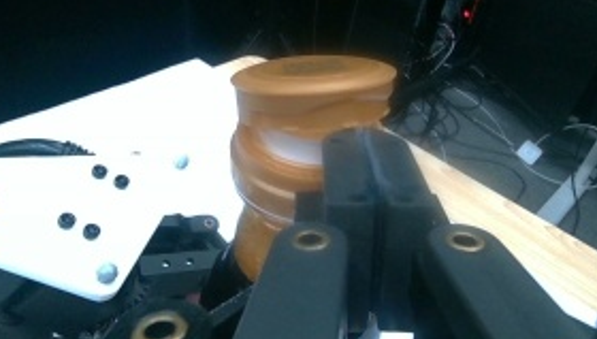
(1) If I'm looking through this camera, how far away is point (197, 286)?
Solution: 19cm
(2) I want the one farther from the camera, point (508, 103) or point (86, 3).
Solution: Point (508, 103)
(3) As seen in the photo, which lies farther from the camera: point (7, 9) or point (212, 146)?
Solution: Point (7, 9)
